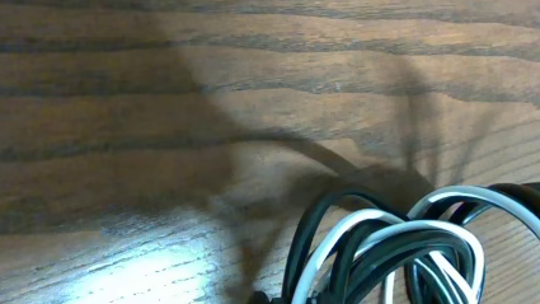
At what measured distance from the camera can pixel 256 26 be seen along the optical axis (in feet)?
0.387

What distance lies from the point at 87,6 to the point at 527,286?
0.217 meters

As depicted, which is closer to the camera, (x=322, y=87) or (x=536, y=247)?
(x=322, y=87)

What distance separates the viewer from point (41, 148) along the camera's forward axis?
0.101 meters

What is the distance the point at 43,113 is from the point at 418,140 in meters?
0.118

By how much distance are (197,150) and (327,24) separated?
5.5 cm

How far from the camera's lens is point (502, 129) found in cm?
16.6

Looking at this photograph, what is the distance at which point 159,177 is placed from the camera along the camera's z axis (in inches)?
4.44

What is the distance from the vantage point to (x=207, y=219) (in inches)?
4.71

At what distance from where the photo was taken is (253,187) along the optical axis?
0.124 meters

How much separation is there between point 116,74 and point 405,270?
11.5 cm

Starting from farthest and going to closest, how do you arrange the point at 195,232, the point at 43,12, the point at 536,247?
the point at 536,247 > the point at 195,232 > the point at 43,12

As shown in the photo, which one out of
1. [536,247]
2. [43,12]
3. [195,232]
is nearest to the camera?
[43,12]

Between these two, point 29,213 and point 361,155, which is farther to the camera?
point 361,155

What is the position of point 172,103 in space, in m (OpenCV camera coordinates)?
(-0.026, -0.013, 0.112)

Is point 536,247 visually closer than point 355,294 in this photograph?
No

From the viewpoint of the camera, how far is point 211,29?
113 mm

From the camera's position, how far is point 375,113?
0.139 metres

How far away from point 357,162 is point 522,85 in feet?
0.285

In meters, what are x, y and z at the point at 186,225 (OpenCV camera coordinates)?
(-0.024, 0.021, 0.117)

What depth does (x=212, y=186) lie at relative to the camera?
0.391ft

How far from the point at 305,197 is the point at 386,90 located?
46 millimetres

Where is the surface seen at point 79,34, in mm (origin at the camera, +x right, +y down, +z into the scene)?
(-45, -28, 101)
